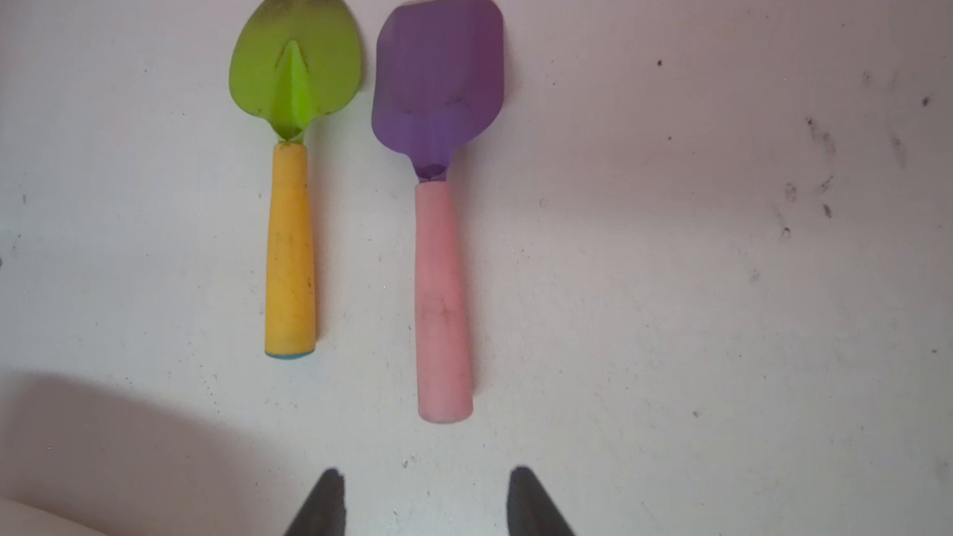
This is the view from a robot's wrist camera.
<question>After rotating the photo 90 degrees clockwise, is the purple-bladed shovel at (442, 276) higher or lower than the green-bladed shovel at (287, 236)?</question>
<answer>lower</answer>
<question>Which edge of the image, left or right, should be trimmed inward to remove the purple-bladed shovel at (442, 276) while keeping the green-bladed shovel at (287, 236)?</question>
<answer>right</answer>
